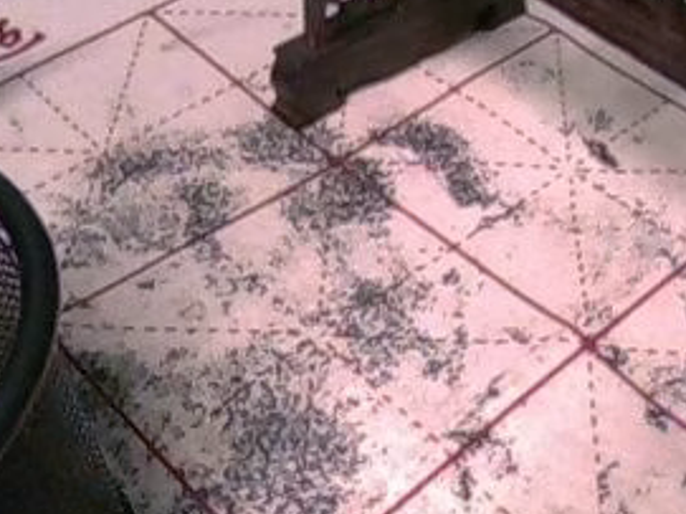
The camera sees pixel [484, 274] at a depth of 10.7 in.
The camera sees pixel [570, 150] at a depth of 12.0 in.
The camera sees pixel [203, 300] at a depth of 10.6 in.
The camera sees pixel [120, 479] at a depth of 9.2 in.
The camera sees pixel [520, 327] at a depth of 10.2 in.
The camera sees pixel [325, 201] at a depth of 11.5 in.
